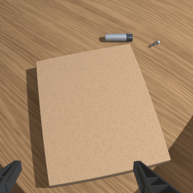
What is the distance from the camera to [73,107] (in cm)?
31.1

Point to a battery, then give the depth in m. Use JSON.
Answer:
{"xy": [118, 37], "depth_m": 0.393}

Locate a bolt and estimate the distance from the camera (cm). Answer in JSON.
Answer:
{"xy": [155, 43], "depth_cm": 39.3}

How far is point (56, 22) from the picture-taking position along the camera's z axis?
1.434 ft

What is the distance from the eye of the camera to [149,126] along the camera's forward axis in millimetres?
293

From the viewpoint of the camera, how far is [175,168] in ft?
0.95

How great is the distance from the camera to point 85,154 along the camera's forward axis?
0.28 metres

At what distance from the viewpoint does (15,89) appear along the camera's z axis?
14.23 inches

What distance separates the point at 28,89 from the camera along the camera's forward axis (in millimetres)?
360

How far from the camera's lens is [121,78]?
0.33 m

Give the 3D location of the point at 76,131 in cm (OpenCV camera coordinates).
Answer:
(-2.6, 4.7, 29.3)

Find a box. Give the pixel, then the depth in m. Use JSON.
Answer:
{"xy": [96, 116], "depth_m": 0.303}
